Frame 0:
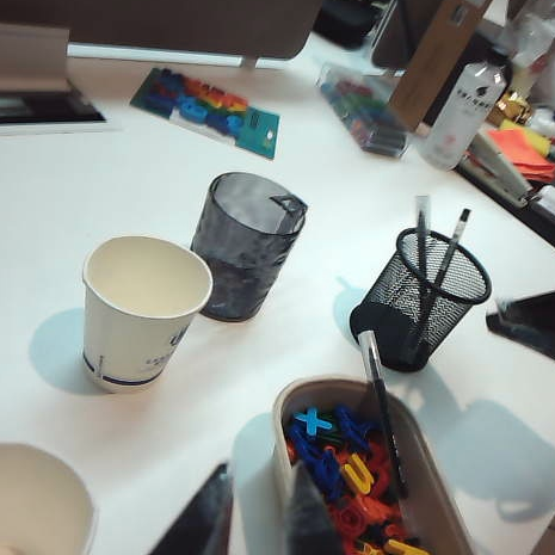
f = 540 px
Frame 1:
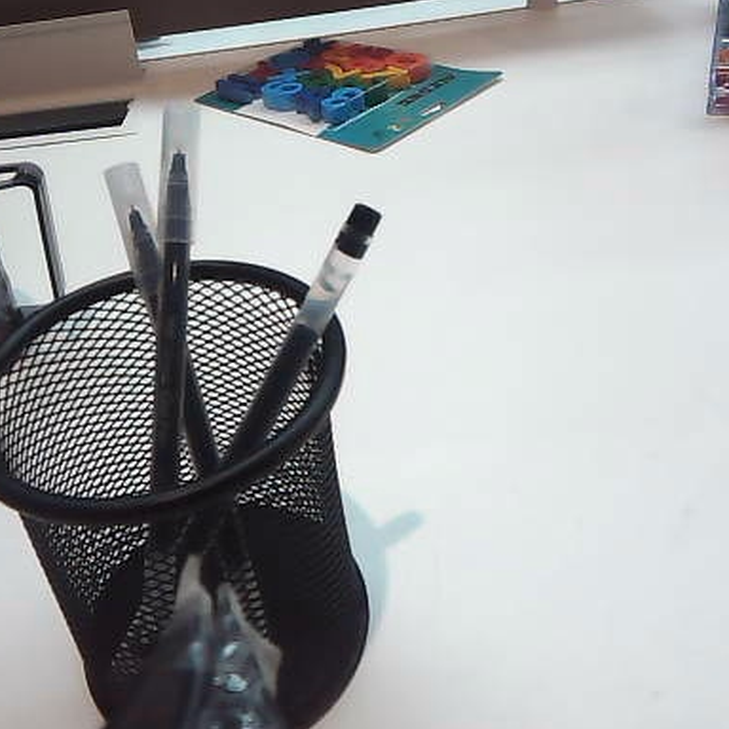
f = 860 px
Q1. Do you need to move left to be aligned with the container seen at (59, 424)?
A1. yep

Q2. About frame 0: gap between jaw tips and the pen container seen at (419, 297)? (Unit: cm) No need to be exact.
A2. 36

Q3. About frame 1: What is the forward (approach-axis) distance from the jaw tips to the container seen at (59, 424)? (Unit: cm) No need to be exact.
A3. 12

